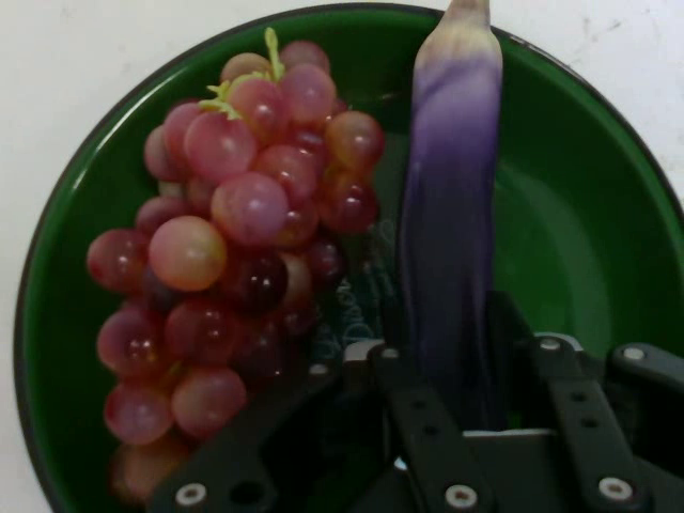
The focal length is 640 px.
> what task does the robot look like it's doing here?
picking up or placing an eggplant
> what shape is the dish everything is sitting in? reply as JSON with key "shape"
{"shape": "round"}
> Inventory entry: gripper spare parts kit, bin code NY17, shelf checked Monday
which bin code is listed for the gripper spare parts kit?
NY17
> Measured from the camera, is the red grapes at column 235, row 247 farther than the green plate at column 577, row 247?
nope
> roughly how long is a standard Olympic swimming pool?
An Olympic swimming pool is 50 metres long.
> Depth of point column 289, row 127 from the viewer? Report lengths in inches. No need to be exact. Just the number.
8
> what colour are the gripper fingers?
black
